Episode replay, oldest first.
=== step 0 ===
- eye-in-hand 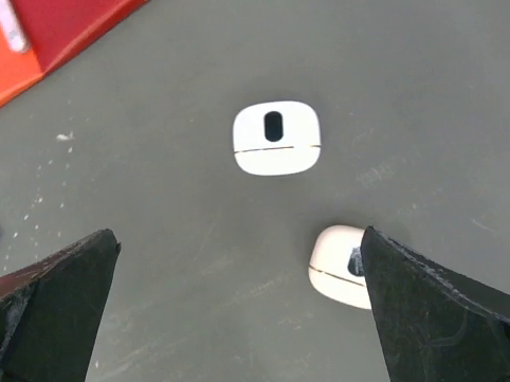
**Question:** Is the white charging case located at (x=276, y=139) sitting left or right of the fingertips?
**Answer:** right

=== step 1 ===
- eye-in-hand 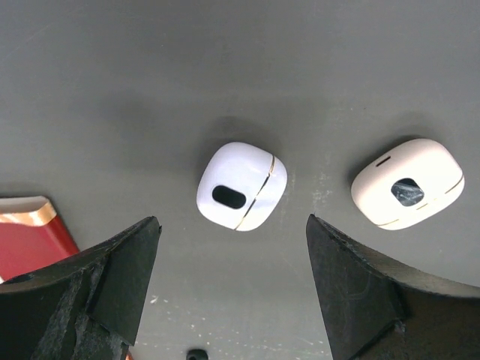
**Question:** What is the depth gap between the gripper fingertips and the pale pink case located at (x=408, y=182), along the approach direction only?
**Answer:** 15 millimetres

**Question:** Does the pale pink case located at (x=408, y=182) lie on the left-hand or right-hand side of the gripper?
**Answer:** right

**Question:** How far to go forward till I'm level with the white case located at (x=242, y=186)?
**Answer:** 19 millimetres

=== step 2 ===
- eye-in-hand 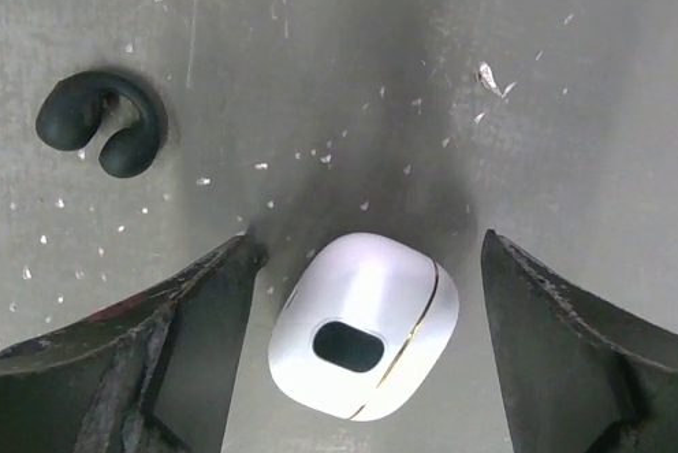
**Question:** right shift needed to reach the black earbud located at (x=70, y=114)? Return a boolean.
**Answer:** false

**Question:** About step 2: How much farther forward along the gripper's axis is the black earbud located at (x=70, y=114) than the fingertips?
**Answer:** 7 millimetres

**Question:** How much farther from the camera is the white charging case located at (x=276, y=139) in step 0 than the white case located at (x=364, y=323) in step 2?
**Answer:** 109 millimetres

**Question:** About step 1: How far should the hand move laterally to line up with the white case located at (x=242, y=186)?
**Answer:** right by 5 millimetres

